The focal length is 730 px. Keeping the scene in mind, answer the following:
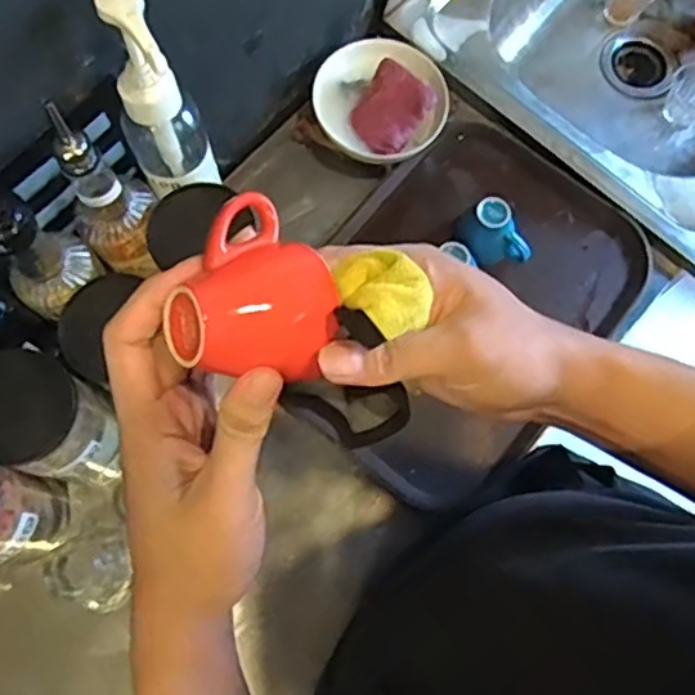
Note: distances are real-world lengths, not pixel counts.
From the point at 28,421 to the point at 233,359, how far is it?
14.50 inches

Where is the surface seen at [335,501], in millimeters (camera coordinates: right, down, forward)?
(-12, 157, 751)

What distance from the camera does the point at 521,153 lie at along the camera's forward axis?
2.717ft

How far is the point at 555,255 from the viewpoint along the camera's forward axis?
2.633 feet

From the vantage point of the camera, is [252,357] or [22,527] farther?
[22,527]

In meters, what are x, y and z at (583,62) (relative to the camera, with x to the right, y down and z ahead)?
(0.328, -0.396, 1.004)

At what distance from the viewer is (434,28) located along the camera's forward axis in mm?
862

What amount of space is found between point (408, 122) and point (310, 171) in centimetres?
12.5

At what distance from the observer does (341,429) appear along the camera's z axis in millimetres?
356

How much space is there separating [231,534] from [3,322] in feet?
1.29

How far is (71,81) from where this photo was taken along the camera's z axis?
55.8cm

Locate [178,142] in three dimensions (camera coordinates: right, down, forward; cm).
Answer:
(-14.5, -17.6, 62.8)

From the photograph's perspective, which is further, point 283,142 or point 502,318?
point 283,142

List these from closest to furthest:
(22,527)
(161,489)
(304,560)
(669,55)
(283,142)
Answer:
(161,489) → (22,527) → (304,560) → (283,142) → (669,55)

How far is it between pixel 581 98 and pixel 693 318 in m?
0.73

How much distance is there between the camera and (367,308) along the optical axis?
0.30 m

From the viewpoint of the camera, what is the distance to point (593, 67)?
100.1cm

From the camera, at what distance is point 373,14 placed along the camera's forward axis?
0.84 m

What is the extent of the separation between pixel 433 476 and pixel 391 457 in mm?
45

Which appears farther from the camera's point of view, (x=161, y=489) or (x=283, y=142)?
(x=283, y=142)

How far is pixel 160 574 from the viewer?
0.32m

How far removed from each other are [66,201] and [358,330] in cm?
45.1

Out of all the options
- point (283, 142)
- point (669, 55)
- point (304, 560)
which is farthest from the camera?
point (669, 55)
